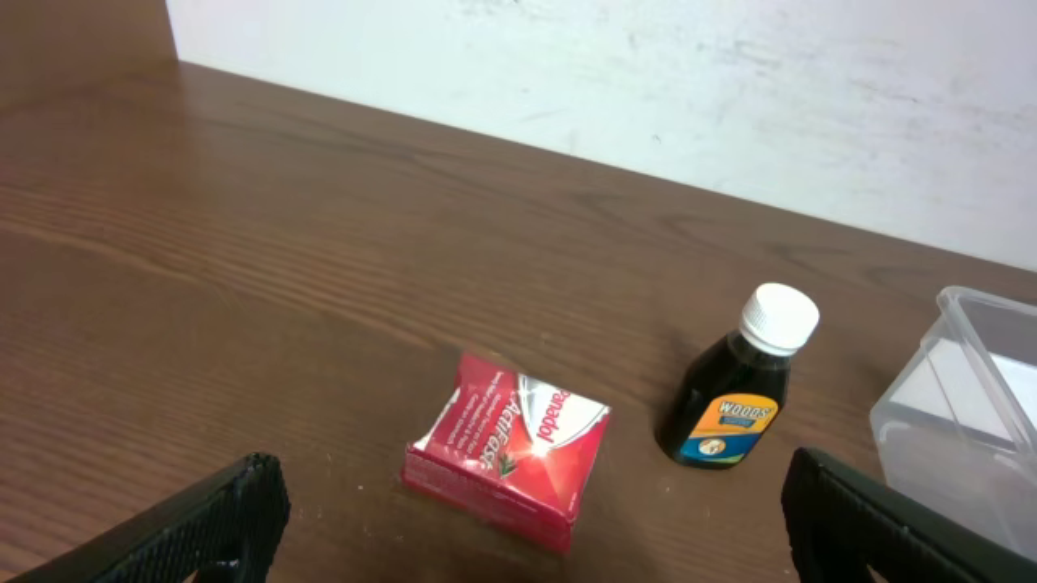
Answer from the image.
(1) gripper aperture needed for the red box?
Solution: About 3.0 inches across.
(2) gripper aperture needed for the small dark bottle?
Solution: About 1.8 inches across.
